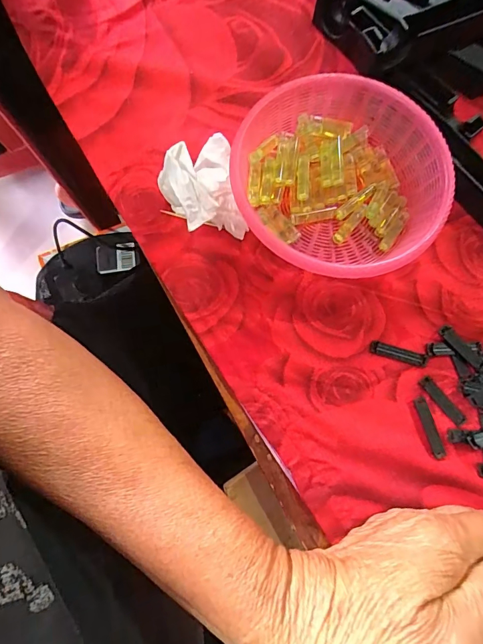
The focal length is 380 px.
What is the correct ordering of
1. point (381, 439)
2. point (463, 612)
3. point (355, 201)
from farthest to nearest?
point (355, 201) → point (381, 439) → point (463, 612)

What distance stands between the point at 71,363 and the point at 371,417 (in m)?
0.226

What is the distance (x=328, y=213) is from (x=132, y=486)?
0.862 feet

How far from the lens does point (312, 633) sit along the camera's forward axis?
0.494 feet

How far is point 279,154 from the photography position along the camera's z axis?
33.2cm

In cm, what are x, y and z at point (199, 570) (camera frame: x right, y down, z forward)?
(-1.8, 10.4, 16.1)

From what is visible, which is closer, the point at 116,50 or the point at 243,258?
the point at 243,258

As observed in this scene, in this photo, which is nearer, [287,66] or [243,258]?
[243,258]

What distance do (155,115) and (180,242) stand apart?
5.10 inches

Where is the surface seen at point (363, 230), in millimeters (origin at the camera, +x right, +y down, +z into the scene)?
(106, -80, 336)

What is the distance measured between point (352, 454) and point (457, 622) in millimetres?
150

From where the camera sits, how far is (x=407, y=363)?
31.5 cm

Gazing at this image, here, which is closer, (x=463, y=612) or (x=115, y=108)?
(x=463, y=612)

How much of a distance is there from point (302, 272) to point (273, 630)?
237 millimetres

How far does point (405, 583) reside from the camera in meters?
0.154

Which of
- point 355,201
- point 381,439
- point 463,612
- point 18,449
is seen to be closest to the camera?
point 463,612

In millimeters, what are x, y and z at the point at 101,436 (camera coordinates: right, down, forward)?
(-64, 52, 177)

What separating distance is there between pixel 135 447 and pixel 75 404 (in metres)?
0.034

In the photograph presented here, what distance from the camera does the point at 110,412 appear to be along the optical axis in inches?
7.26

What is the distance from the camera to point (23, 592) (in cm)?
15.5

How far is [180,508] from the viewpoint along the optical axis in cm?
17.0

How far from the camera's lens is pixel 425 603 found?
148mm

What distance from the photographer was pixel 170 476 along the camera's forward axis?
0.178 metres
